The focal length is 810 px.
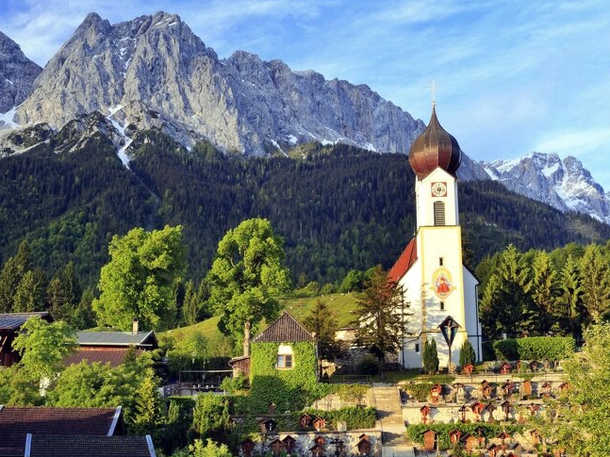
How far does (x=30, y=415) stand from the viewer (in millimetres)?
35448

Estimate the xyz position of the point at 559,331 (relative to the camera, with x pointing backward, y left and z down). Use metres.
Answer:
(-72.21, -22.46, 9.12)

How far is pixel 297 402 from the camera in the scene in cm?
4587

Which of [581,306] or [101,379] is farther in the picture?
[581,306]

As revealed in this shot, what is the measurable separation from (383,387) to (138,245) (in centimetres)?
2501

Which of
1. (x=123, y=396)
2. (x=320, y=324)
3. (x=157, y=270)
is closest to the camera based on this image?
(x=123, y=396)

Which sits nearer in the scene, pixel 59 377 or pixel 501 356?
pixel 59 377

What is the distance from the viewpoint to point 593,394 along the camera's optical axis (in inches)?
991

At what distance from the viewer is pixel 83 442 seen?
33272 mm

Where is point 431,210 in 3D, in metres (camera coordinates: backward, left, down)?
(-64.22, -9.91, -1.38)

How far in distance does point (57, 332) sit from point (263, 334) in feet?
39.6

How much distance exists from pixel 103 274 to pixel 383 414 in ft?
93.6

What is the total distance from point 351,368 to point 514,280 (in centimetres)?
2021

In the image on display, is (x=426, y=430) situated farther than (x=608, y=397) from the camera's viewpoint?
Yes

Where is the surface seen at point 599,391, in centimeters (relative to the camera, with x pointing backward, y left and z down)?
(-2503, -901, 501)

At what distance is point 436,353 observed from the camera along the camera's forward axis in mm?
57507

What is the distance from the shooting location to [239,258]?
74377mm

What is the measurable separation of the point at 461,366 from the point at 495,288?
17311mm

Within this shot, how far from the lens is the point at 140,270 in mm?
62647

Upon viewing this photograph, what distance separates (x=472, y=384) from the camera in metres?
48.5

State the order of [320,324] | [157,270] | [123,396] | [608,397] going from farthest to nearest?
[157,270] → [320,324] → [123,396] → [608,397]

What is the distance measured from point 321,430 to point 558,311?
117 feet

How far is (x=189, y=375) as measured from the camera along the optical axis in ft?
188
